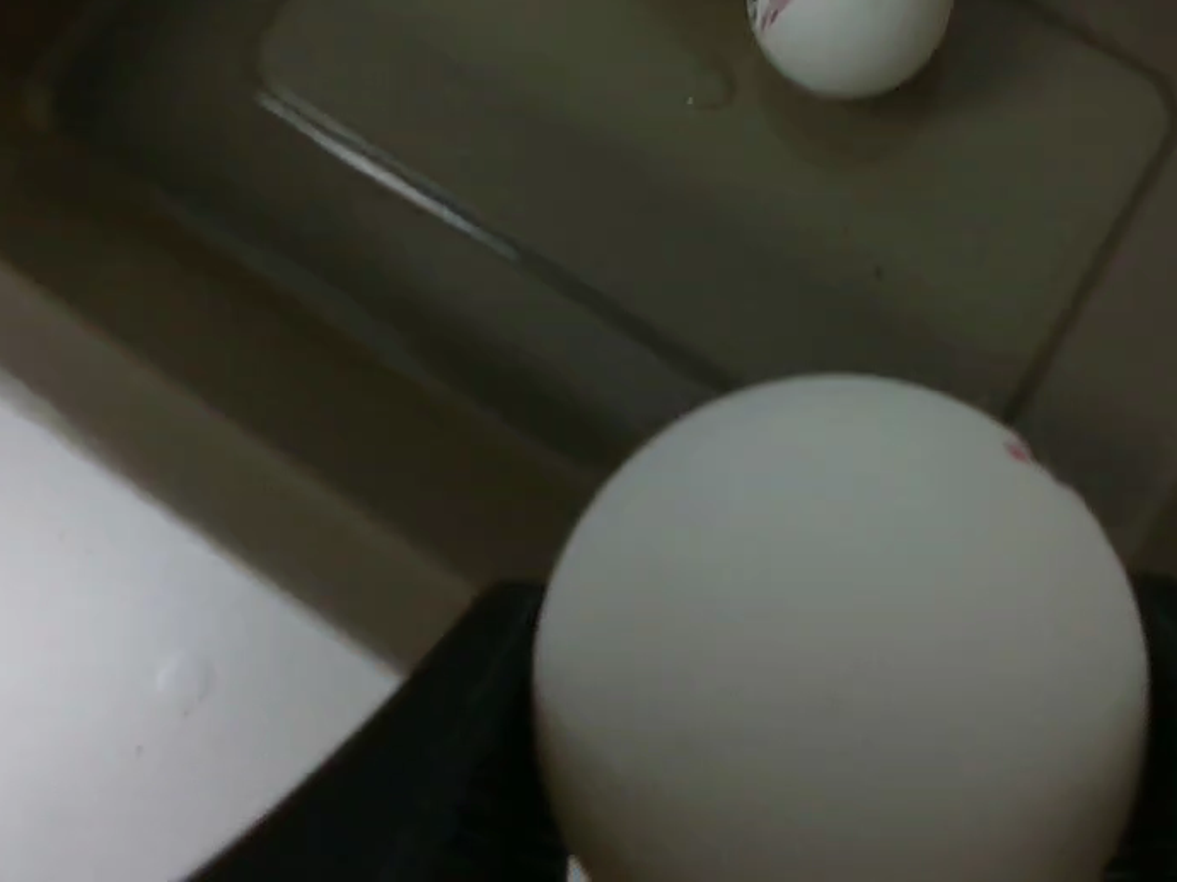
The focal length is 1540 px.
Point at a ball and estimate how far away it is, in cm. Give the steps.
Position in the image: (838, 649)
Edge pixels: (538, 629), (1140, 629)
Span in the image = 1140 - 538 = 602 px
Physical span ~ 3.9 cm
Depth = focal length * physical span / span in the image = 1540 * 3.9 / 602 = 10.0 cm
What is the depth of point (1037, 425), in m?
0.295
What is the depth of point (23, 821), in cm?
28.3
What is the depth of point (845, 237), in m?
0.304
